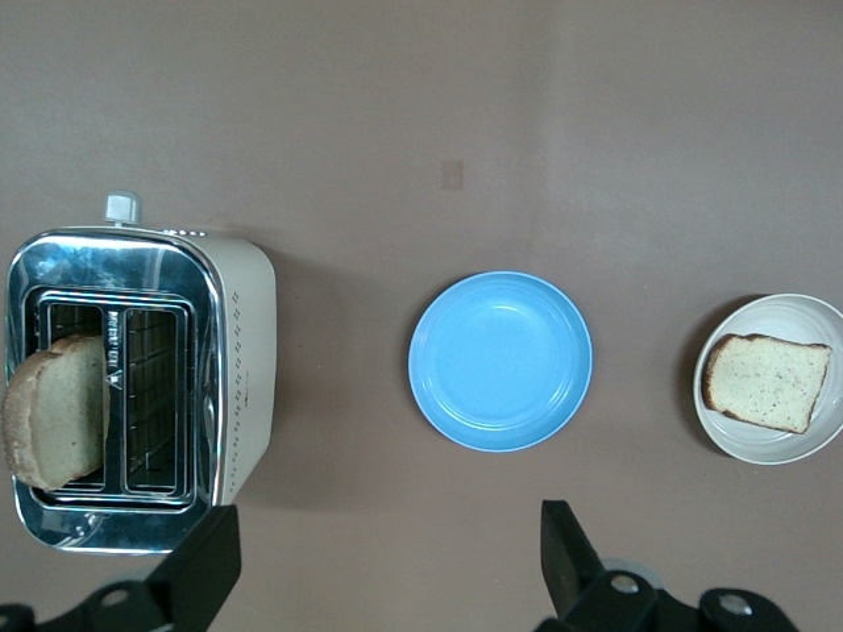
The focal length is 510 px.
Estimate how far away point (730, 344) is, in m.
0.56
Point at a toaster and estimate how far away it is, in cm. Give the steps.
Position in the image: (179, 302)
Edge pixels: (140, 228), (140, 553)
Span in the image = 553 - 228 = 325 px
Actual span ≈ 24.9 cm
Depth = focal length × actual span / span in the image = 510 × 24.9 / 325 = 39.1 cm
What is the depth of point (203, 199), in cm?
52.7
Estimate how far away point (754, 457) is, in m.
0.58
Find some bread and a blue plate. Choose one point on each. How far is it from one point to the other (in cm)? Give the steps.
Bread: pixel (761, 381), depth ≈ 57.1 cm
Blue plate: pixel (502, 342), depth ≈ 55.8 cm
Gap across the image ≈ 29.9 cm
Depth gap = 57.1 - 55.8 = 1.3 cm
Total distance = √(gap across the image² + depth gap²) = √(29.9² + 1.3²) = 29.9 cm
